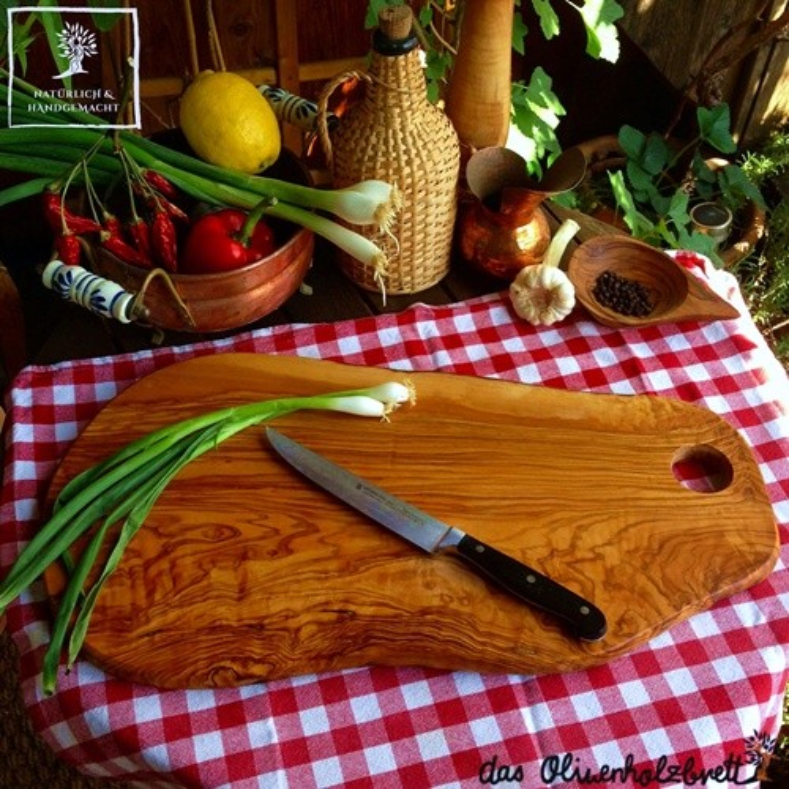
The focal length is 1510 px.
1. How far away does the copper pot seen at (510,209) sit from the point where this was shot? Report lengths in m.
About 1.344m from the camera.
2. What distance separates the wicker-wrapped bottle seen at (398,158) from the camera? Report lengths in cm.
Estimated at 129.2cm.
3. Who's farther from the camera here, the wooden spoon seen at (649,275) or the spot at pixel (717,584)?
The wooden spoon seen at (649,275) is deeper.
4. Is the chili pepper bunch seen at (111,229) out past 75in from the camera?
No.
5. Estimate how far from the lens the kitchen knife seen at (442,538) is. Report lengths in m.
1.152m from the camera.
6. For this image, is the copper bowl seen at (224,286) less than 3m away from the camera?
Yes.
